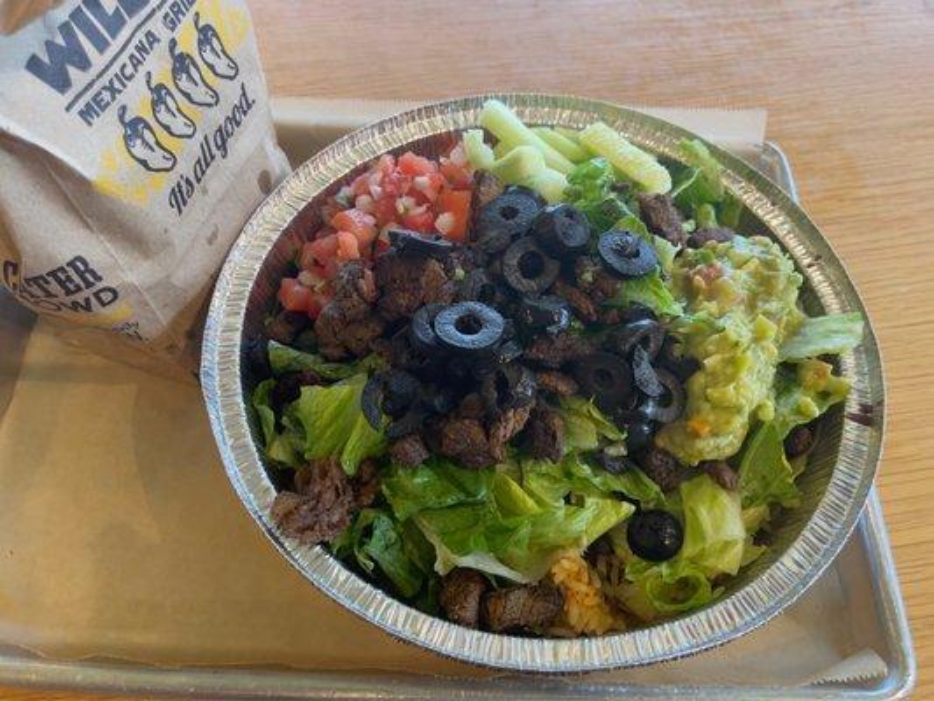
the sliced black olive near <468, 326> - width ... 2 centimetres.
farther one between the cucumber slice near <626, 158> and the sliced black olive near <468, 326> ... The cucumber slice.
